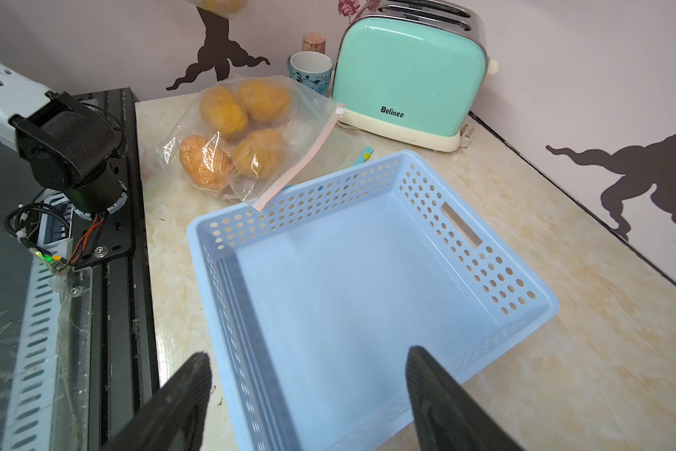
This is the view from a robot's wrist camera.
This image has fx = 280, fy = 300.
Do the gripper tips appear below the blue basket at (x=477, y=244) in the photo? Yes.
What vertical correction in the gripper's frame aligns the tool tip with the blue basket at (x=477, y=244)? Down 4.6 in.
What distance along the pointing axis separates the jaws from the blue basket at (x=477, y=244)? ~9.8 in.
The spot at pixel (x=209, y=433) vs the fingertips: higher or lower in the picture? Lower.
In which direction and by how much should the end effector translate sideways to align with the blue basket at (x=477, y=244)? Right 8.8 in.
